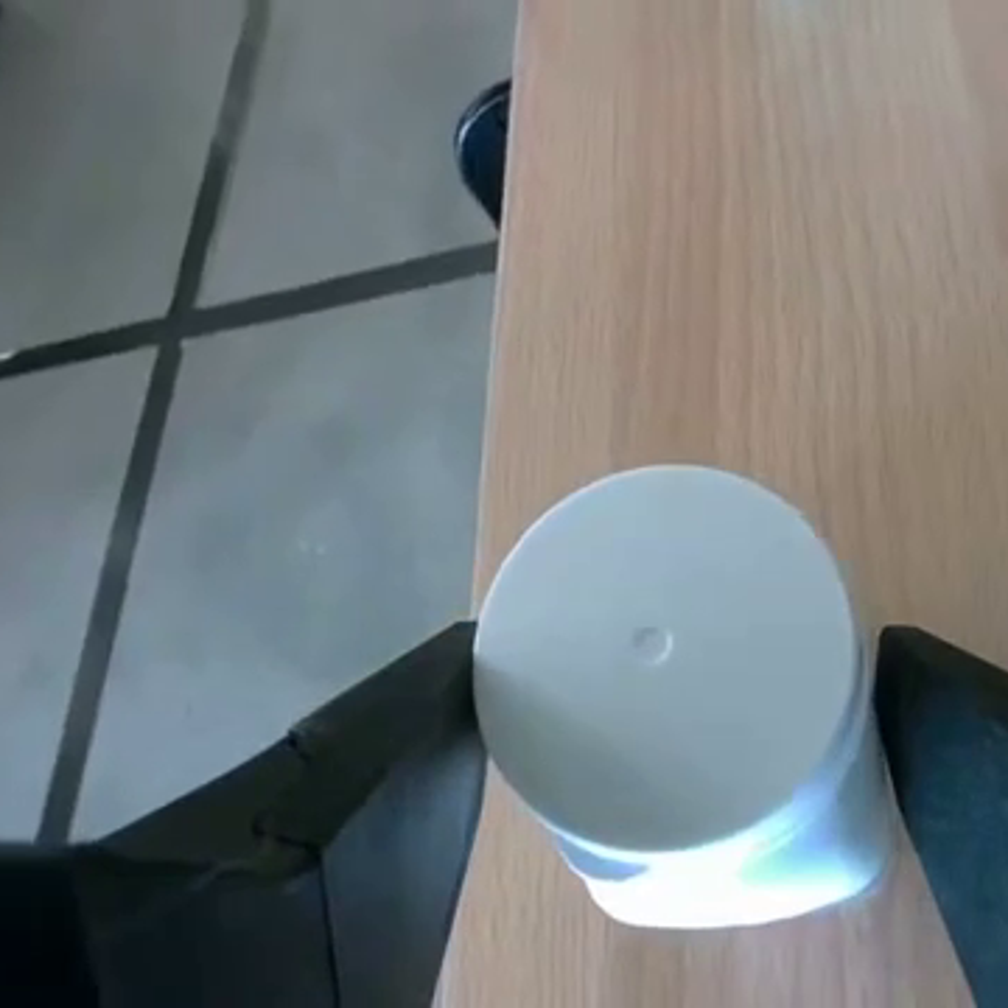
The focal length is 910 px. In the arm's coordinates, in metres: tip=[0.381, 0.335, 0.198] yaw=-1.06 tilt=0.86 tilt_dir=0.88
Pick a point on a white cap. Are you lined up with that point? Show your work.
White cap: pixel (673, 676)
Where the gripper would land if lowered vertically: (703, 670)
Error right in the image ≈ 0.006 m (as if seen from straight overhead; perspective puts the point's pixel left of the landing spot)
Error up in the image ≈ -0.007 m
Image right, in the arm's axes = (cos(yaw), sin(yaw)) = (cos(-1.06), sin(-1.06)) = (0.489, -0.872)
Image up, in the arm's axes = (-sin(yaw), cos(yaw)) = (0.872, 0.489)
Move = error right * image right + error up * image up = 0.006 * (0.489, -0.872) + (-0.007) * (0.872, 0.489) = (-0.003, -0.009) m
Goal = tip + move = (0.381, 0.335) + (-0.003, -0.009) = (0.378, 0.326) m
Distance to move = sqrt((-0.003)^2 + (-0.009)^2) = 0.009 m
Lined up (within 0.02 m)? 0.009 < 0.02, so yes
